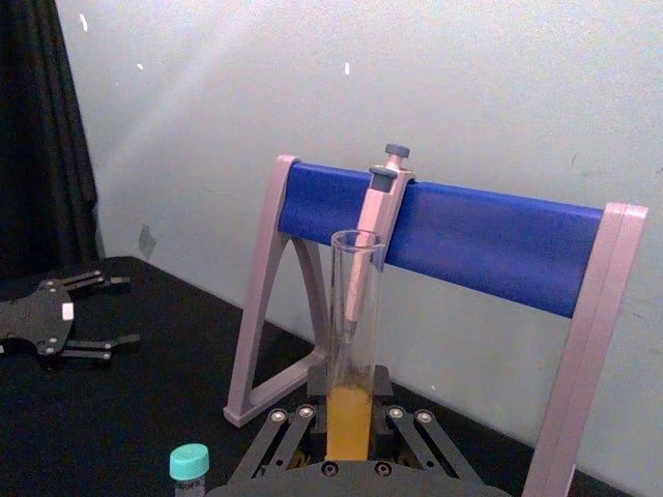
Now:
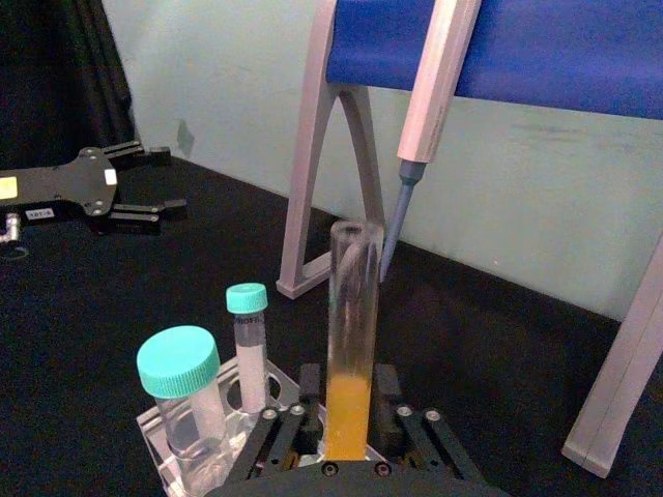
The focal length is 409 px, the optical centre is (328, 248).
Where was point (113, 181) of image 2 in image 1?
[69, 316]
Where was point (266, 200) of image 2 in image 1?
[221, 311]
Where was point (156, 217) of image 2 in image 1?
[109, 355]
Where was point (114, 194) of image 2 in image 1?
[69, 330]
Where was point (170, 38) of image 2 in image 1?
[141, 154]
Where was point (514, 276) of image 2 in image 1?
[450, 403]
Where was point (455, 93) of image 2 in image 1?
[386, 261]
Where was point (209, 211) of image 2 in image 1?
[164, 323]
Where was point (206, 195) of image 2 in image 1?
[162, 303]
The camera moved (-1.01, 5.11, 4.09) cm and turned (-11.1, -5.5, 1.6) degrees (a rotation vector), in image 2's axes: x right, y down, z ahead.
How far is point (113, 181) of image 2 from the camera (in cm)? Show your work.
Same point in image 1: (69, 316)
Lens distortion: small
Without the rotation = (69, 316) rotated by (11.1, 5.5, -1.6) degrees = (125, 241)
Parallax in y = 241 − 181 = 60 px
Pixels from centre = 241 − 248 = -7 px
Depth = (focal length × move down − pixels from centre × move ahead) ÷ parallax = (409 × 5.11 − (-7) × 4.09) ÷ 60 = (2089.99 − (-28.63)) ÷ 60 = 2118.62 ÷ 60 = 35.3 cm
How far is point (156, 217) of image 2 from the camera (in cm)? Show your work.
Same point in image 1: (109, 355)
Lens distortion: small
Without the rotation = (109, 355) rotated by (11.1, 5.5, -1.6) degrees = (165, 276)
Parallax in y = 276 − 217 = 59 px
Pixels from centre = 276 − 248 = 28 px
Depth = (focal length × move down − pixels from centre × move ahead) ÷ parallax = (409 × 5.11 − 28 × 4.09) ÷ 59 = (2089.99 − 114.52) ÷ 59 = 1975.47 ÷ 59 = 33.5 cm
